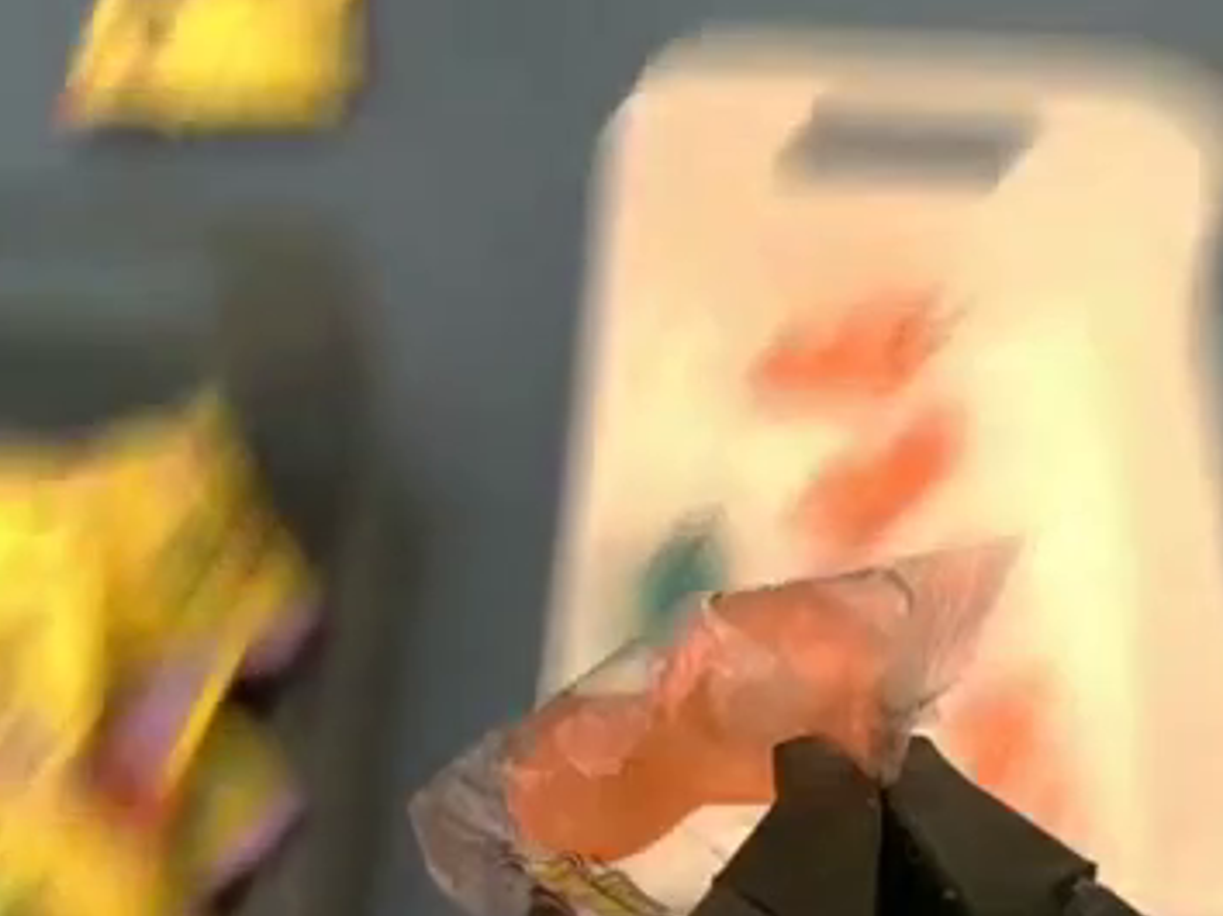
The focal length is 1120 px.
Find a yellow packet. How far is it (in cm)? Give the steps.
Position in the image: (209, 53)
Opposite edges: (77, 57), (361, 57)
Apparent span = 361 - 77 = 284 px
Real span ≈ 8.1 cm
Depth = focal length · real span / apparent span = 1120 · 8.1 / 284 = 31.9 cm
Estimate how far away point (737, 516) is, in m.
0.280
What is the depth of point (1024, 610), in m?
0.274
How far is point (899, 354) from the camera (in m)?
0.304
